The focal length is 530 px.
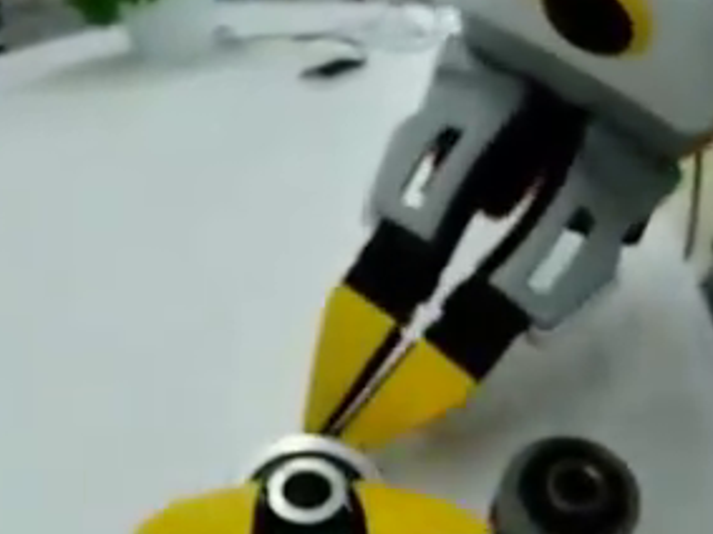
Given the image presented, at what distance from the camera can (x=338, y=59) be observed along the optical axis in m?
0.714

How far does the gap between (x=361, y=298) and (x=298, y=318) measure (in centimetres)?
7.7

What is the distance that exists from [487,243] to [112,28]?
1.255 meters

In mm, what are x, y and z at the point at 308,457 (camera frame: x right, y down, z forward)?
(-12, 51, 136)

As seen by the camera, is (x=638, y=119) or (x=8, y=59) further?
(x=8, y=59)

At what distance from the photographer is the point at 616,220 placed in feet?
0.441

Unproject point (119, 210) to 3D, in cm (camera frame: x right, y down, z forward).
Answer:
(-14.0, -3.3, 29.5)

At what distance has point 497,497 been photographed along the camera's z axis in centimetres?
13.6

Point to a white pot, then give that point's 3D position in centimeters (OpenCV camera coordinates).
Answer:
(172, 23), at (-25.5, -34.5, 67.1)

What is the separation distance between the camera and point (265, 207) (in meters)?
0.302

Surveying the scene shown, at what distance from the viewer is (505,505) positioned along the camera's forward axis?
13.0 centimetres

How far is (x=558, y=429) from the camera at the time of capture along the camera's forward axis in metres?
0.171

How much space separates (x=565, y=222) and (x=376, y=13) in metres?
1.321

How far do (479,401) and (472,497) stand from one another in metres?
0.041

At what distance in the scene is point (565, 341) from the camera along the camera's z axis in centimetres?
21.2

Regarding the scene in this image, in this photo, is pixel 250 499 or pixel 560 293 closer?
pixel 250 499

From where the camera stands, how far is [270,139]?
407 mm

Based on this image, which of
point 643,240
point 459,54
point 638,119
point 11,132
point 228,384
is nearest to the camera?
point 638,119
